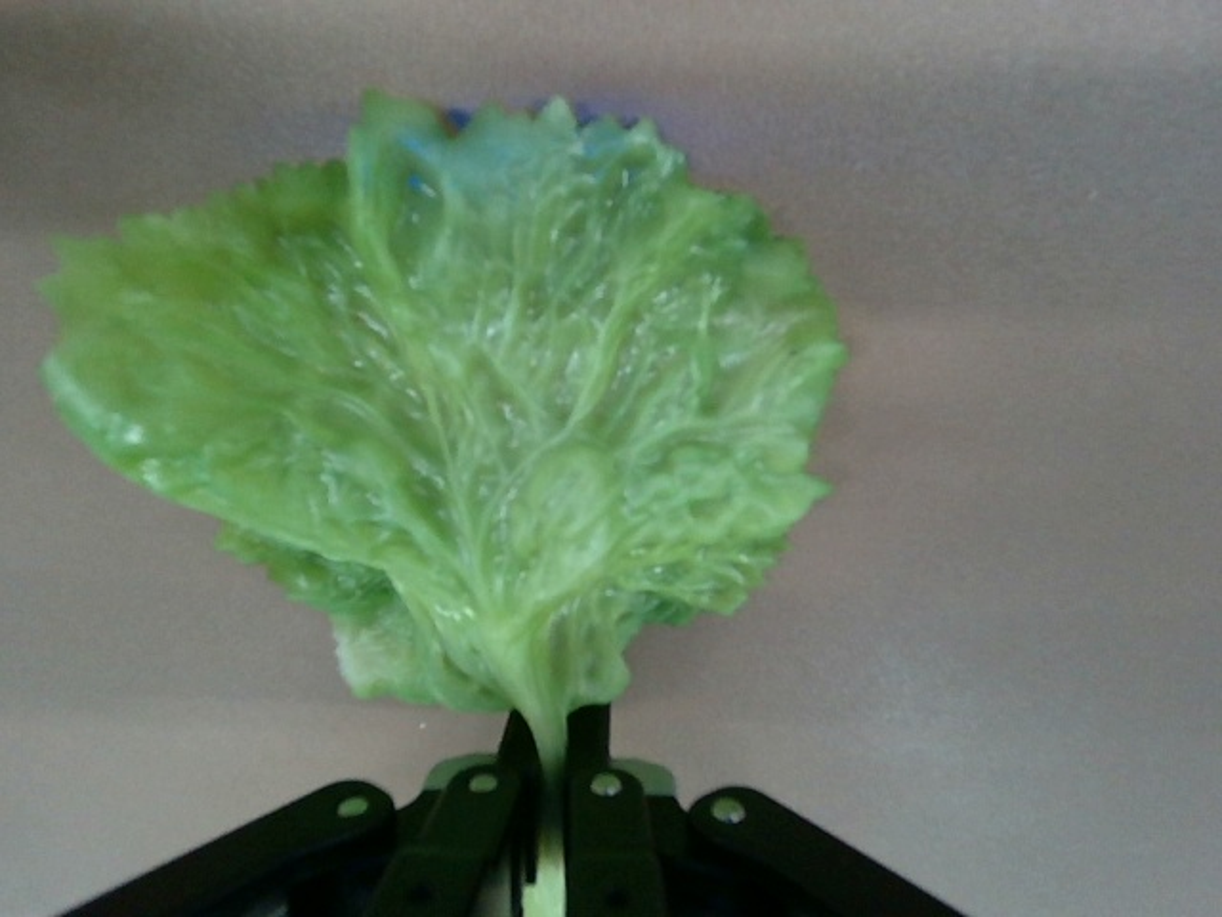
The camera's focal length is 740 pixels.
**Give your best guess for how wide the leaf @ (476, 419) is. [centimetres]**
10.2 centimetres.

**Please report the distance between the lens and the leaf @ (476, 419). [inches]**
4.1 inches.

